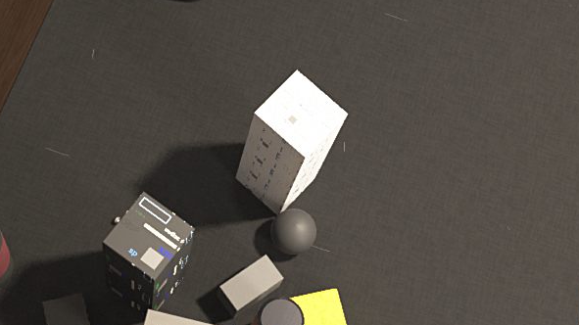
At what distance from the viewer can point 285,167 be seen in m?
1.20

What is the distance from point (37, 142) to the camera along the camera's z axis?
1.33 m

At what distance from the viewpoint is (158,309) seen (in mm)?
1274

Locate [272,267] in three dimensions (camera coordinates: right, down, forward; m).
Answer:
(-0.020, 0.126, 1.268)

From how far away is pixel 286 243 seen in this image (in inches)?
50.54

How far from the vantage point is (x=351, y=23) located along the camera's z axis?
1.45m

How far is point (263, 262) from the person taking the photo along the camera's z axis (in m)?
1.27

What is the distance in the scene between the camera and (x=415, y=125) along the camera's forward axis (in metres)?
1.41

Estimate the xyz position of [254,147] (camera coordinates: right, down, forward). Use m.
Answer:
(-0.041, -0.017, 1.222)

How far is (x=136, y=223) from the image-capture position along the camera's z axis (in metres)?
1.10

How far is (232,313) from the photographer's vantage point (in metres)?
1.28
